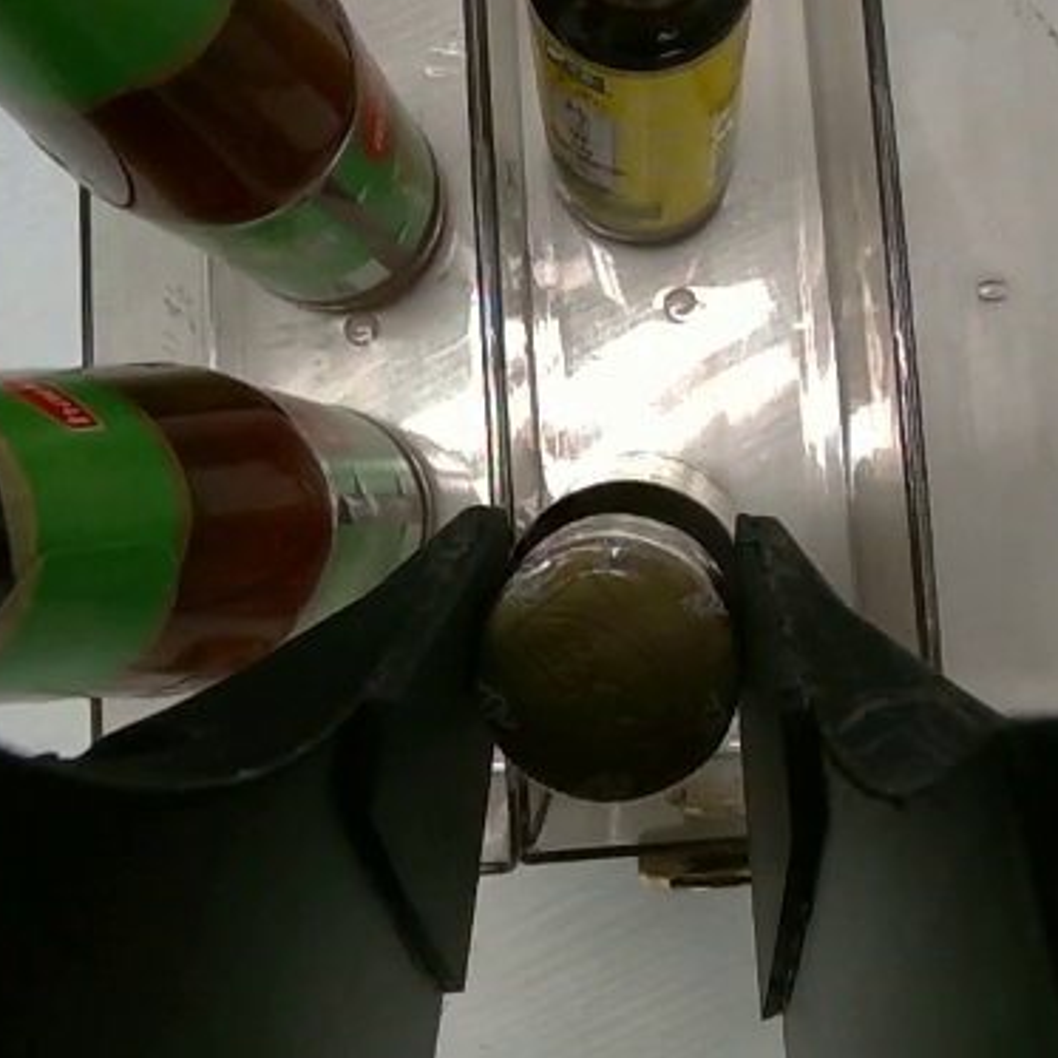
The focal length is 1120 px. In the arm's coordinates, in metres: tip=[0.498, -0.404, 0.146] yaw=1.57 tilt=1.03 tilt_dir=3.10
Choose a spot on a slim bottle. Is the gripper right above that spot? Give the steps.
Slim bottle: pixel (605, 690)
Where the gripper would land: (622, 538)
Gap right in the image ≈ -0.003 m
Gap up in the image ≈ -0.016 m
Image right, in the arm's axes = (cos(yaw), sin(yaw)) = (cos(1.57), sin(1.57)) = (0.001, 1.000)
Image up, in the arm's axes = (-sin(yaw), cos(yaw)) = (-1.000, 0.001)
Move = gap right × image right + gap up × image up = -0.003 × (0.001, 1.000) + (-0.016) × (-1.000, 0.001) = (0.016, -0.003) m
Target = tip + move = (0.498, -0.404) + (0.016, -0.003) = (0.514, -0.407) m
Length of the move = √(0.016² + (-0.003)²) = 0.016 m
Lined up (within 0.02 m)? 0.016 < 0.02, so yes
